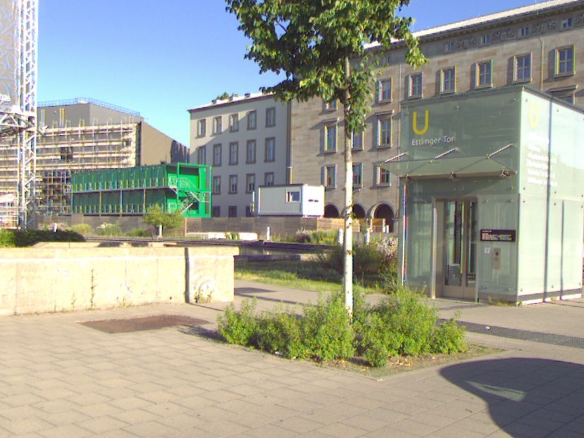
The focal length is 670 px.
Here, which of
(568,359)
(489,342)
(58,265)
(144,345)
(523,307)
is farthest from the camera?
(523,307)

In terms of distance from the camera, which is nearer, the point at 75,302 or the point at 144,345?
the point at 144,345

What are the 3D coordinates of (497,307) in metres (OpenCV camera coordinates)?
(3.72, 1.57, 12.61)

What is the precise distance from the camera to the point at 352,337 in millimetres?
7351

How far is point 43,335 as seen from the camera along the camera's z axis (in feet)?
24.7

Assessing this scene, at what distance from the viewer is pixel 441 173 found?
584 inches

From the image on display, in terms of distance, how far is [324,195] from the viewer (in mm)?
65003

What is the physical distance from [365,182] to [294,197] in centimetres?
880

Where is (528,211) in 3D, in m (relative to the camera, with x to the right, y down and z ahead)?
(4.66, -0.13, 13.87)

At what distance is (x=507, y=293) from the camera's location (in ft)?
46.0

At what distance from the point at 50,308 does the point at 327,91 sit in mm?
5014

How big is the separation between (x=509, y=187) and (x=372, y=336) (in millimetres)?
7621

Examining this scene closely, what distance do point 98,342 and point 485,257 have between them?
30.5 feet

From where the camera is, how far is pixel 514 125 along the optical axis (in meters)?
13.9

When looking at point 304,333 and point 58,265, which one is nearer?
point 304,333

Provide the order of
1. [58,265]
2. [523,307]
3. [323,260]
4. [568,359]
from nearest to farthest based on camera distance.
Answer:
[568,359] < [58,265] < [523,307] < [323,260]

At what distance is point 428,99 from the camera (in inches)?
599

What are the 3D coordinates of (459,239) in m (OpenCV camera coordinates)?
(3.93, 0.48, 16.33)

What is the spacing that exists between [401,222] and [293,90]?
7393mm

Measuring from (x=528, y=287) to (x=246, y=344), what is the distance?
26.4 feet

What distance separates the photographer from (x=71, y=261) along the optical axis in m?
9.73

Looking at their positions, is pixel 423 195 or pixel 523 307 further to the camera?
pixel 423 195

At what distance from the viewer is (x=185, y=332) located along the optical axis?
27.1 ft
